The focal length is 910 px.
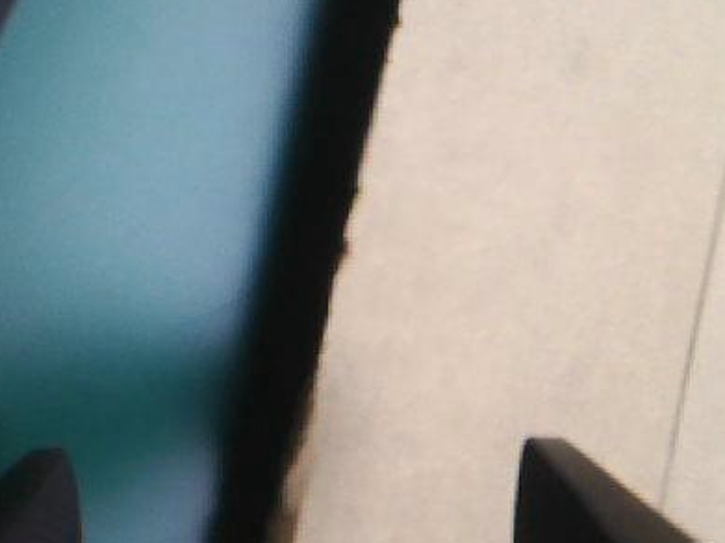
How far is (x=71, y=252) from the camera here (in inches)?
5.38

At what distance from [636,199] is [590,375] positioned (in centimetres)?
3.8

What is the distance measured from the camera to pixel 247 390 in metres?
0.154

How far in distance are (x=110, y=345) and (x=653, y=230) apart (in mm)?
120

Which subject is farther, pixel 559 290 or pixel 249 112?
pixel 559 290

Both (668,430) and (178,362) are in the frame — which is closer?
(178,362)

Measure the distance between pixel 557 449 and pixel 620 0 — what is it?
111 mm

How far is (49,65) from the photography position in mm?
133

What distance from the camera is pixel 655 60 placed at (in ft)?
0.650

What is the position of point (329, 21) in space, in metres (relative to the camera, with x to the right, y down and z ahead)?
(-0.006, -0.043, 0.158)

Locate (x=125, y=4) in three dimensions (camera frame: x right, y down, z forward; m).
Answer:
(-0.036, -0.041, 0.139)

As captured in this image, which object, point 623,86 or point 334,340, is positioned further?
point 623,86

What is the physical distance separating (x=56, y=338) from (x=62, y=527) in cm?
3.7

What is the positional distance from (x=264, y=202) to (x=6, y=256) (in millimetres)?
43

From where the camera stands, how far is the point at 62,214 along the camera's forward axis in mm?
135

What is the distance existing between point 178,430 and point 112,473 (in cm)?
1.2

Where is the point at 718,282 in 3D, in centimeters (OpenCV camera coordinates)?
(8.0, 0.3, 21.5)

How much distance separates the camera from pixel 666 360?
0.679 ft

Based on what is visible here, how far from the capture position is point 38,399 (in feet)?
0.443

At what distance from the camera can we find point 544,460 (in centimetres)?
11.1

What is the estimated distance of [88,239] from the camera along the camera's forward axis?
0.138 metres
